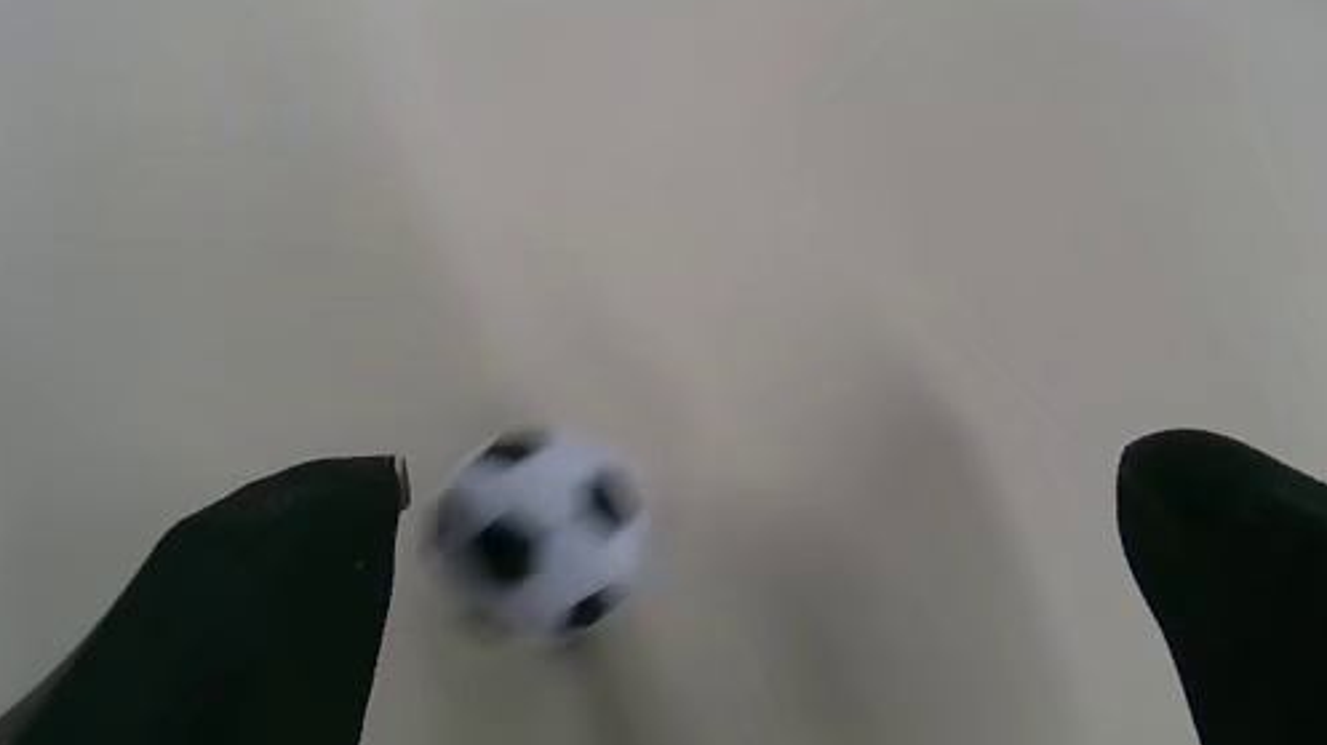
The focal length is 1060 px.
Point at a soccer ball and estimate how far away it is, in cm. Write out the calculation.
Location: (543, 532)
Edges: (488, 447), (600, 623)
Size in the image = sqrt((600 - 488)**2 + (623 - 447)**2) = 209 px
Physical size ~ 2.2 cm
Distance = focal length * physical size / size in the image = 1060 * 2.2 / 209 = 11.2 cm
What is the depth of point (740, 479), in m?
0.124
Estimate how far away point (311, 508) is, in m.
0.081
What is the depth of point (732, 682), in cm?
11.4
